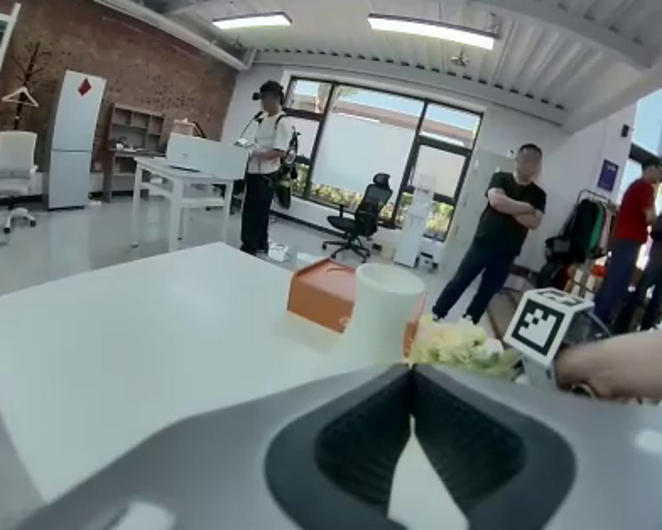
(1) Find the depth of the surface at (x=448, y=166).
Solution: 336.7 cm.
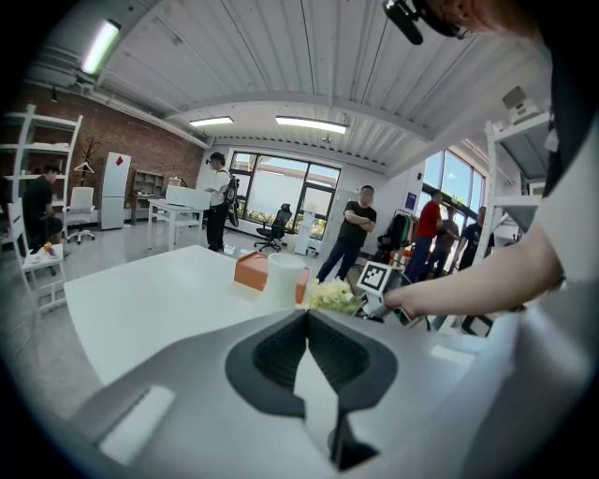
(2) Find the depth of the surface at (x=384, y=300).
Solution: 25.0 cm.
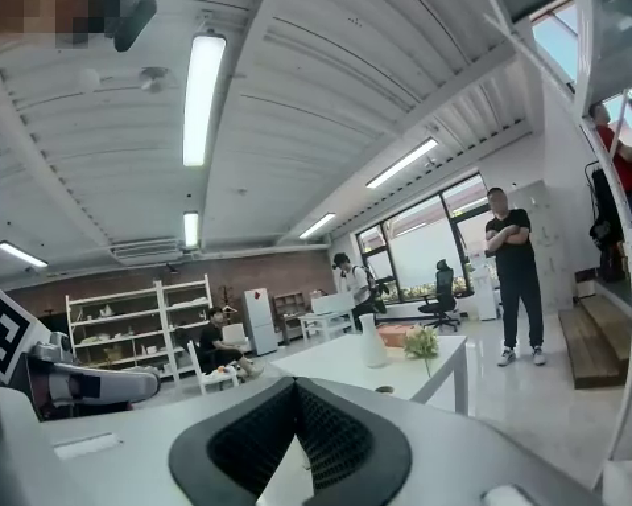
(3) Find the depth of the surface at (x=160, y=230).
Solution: 307.8 cm.
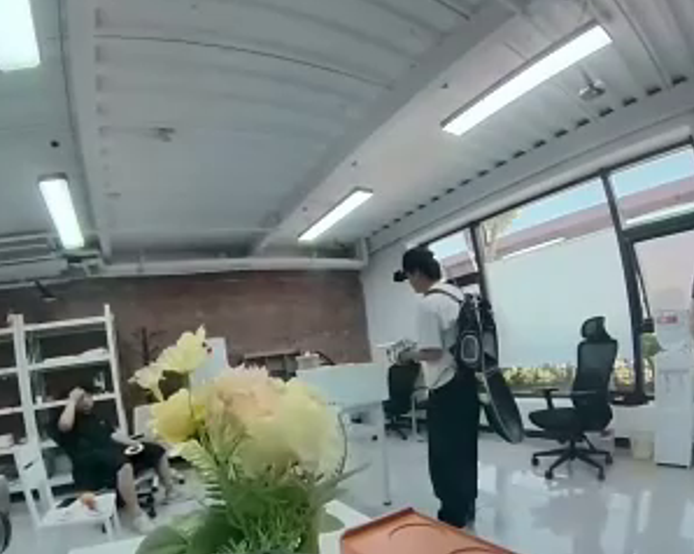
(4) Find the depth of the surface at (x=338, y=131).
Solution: 291.5 cm.
